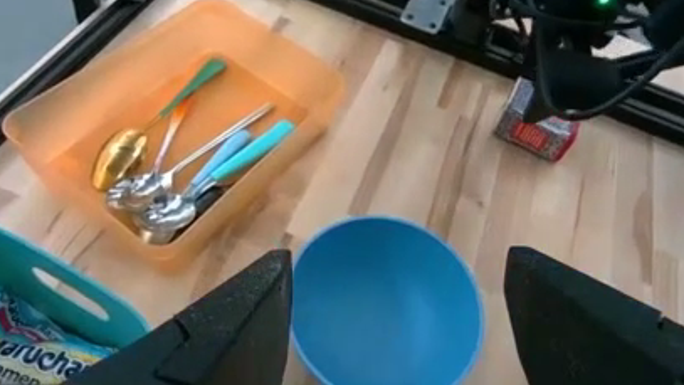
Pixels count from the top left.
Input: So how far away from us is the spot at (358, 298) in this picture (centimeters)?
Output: Around 46.6 cm.
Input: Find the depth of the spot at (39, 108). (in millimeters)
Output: Around 467 mm.
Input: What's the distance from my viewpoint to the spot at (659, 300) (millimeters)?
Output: Around 528 mm.
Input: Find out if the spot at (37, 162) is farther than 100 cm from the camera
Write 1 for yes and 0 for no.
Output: 0
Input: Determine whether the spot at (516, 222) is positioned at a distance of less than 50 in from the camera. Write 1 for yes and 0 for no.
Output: 1
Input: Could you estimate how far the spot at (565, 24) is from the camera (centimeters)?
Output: Around 44.9 cm.
